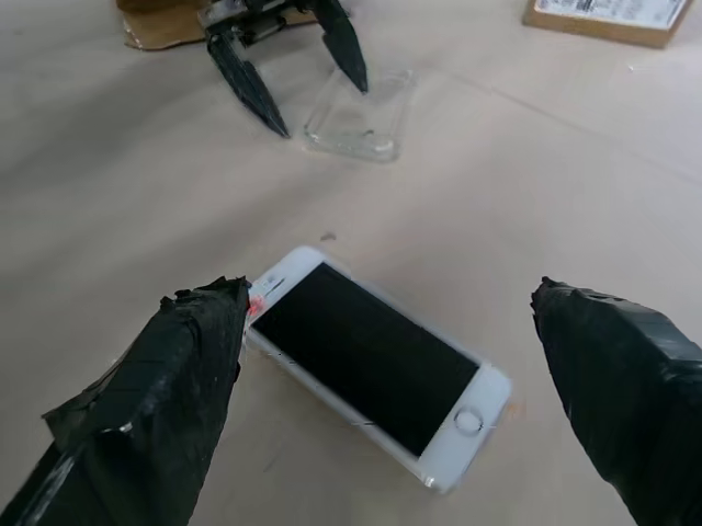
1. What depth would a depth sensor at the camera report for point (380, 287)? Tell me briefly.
Close to 0.213 meters.
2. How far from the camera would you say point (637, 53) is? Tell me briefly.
0.390 meters, roughly.
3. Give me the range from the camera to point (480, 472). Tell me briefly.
About 0.157 meters.
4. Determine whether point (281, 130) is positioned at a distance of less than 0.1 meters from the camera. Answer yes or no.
no
